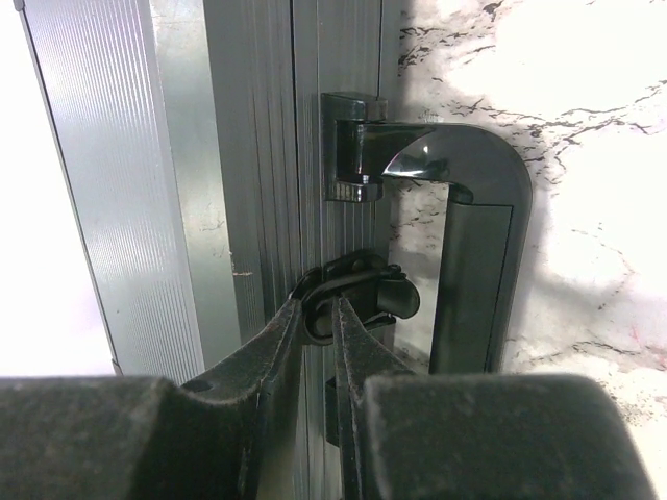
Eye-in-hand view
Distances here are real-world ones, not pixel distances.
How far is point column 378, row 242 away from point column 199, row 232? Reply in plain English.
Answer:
Roughly 8.1 centimetres.
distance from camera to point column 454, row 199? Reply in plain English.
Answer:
Roughly 14.0 centimetres.
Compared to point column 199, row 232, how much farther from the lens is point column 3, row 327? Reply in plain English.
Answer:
Close to 48.6 centimetres.
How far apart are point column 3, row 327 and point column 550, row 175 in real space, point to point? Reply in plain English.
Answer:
Best guess: 76.4 centimetres.
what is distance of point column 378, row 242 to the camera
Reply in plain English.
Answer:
Close to 18.0 centimetres.
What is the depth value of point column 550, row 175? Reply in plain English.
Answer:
13.7 centimetres from the camera.
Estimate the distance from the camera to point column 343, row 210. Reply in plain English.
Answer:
15.9 centimetres.
